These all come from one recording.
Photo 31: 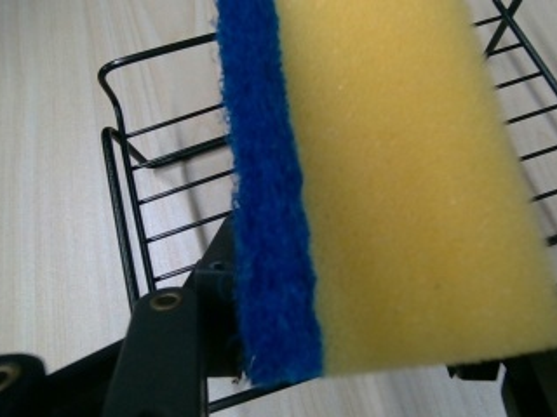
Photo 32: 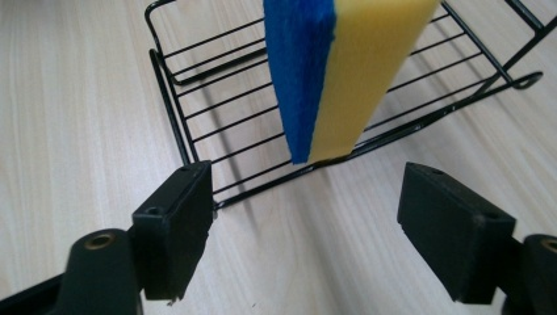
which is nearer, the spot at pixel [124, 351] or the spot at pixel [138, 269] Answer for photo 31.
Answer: spot at pixel [124, 351]
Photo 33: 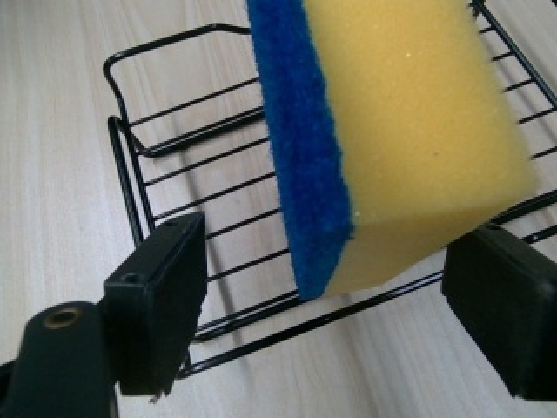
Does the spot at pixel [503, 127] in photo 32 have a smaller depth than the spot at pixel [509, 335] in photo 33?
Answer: no
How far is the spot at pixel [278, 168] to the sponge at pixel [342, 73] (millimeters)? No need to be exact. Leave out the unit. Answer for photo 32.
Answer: 123
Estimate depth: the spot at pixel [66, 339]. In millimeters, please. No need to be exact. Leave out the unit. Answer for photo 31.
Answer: 190
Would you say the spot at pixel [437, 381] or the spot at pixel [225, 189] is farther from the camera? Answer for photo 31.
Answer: spot at pixel [225, 189]
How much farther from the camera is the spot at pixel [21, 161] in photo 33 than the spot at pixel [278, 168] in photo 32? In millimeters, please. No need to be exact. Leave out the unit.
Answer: 33
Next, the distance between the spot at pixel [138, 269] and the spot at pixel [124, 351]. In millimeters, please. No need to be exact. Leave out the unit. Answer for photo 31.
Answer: 137
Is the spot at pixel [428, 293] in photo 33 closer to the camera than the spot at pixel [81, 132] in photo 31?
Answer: yes
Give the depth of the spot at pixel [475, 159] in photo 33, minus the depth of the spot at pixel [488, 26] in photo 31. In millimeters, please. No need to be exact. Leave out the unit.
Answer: -162
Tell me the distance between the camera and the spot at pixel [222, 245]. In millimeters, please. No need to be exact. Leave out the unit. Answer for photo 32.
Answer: 184
